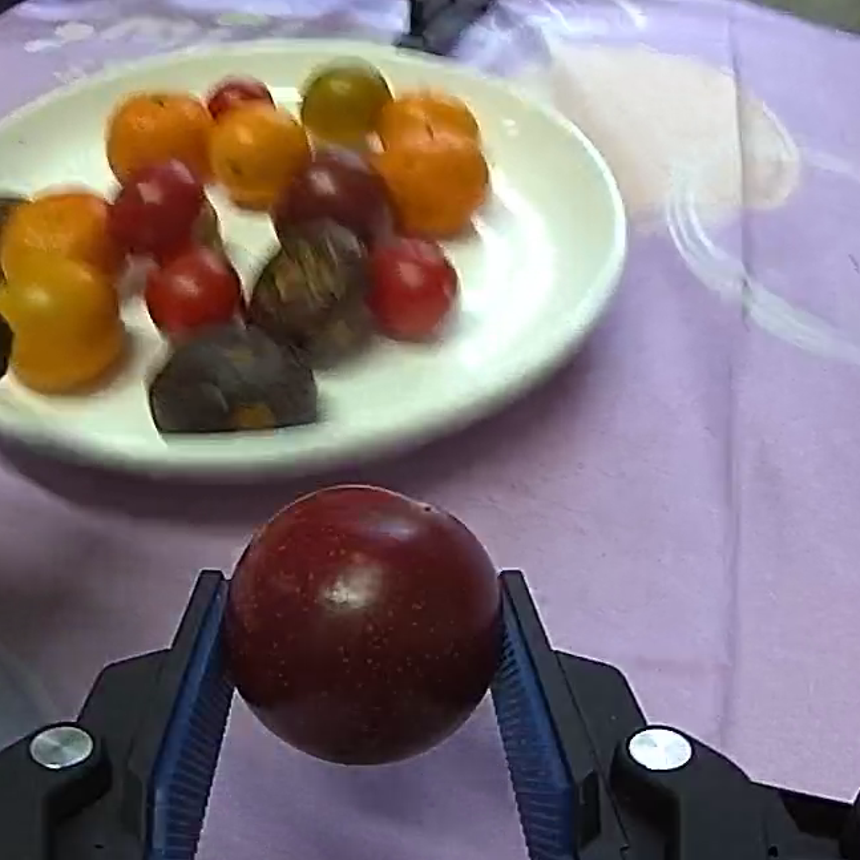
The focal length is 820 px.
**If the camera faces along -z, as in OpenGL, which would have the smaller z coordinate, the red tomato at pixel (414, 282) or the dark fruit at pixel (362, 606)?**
the red tomato

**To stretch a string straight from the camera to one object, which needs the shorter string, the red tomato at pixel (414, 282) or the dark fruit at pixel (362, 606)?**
the dark fruit

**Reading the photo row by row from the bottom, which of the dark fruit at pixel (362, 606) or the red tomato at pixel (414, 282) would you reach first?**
the dark fruit

